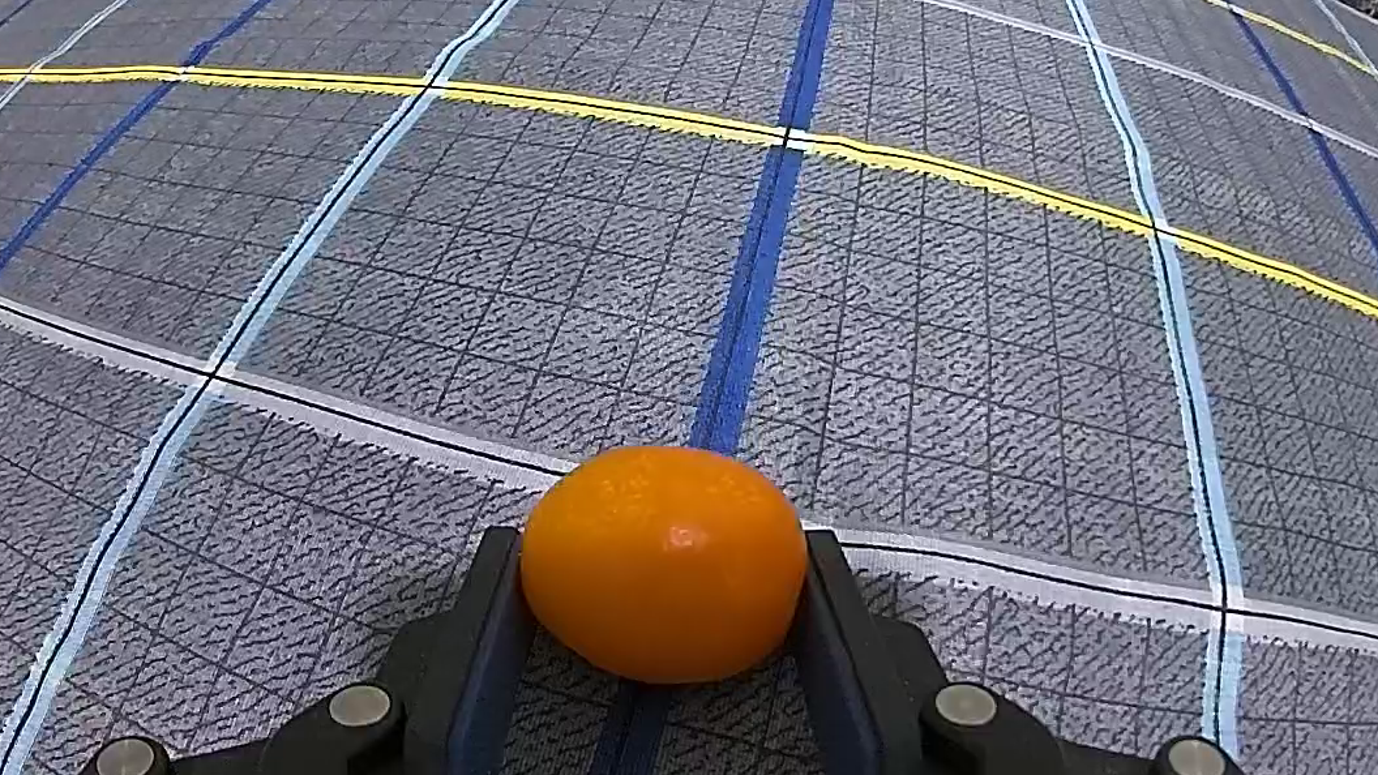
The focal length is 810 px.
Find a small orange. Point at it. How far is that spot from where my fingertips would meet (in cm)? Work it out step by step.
Where the fingertips would meet: pixel (660, 573), depth ≈ 12.9 cm
Small orange: pixel (662, 562), depth ≈ 9.6 cm
Forward = object depth - fingertip depth = 9.6 - 12.9 = -3.3 cm
Right of the fingertips ≈ 0.0 cm
Down from the fingertips ≈ -1.1 cm
Distance = √(forward² + right² + down²) = √((-3.3)² + 0.0² + (-1.1)²) = 3.5 cm
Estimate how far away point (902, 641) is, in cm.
8.7
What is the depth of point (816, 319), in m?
0.16
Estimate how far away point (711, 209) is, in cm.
18.3
